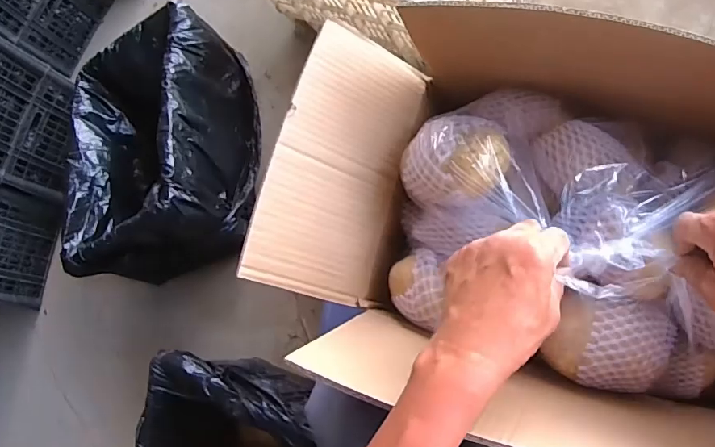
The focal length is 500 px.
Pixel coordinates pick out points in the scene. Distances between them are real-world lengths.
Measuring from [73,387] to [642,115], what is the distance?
57.25 inches

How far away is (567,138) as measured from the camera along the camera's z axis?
17.11 inches

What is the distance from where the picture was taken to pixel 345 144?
50.1 centimetres

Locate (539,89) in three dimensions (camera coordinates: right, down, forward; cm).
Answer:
(19.3, -14.8, 50.1)

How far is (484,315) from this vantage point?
0.310 meters

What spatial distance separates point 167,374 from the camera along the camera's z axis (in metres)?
0.683

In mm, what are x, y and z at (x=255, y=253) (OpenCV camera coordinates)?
(-95, 27, 453)

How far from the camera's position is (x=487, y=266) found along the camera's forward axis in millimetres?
329

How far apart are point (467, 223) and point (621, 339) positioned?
0.588ft

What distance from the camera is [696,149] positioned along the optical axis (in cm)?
43.3

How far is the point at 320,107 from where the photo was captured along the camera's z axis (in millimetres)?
484

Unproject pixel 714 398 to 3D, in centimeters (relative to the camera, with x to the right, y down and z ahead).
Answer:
(32.8, 17.2, 35.9)

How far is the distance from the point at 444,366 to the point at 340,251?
219 millimetres

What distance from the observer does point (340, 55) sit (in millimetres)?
495

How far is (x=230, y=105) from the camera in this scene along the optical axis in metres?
0.972
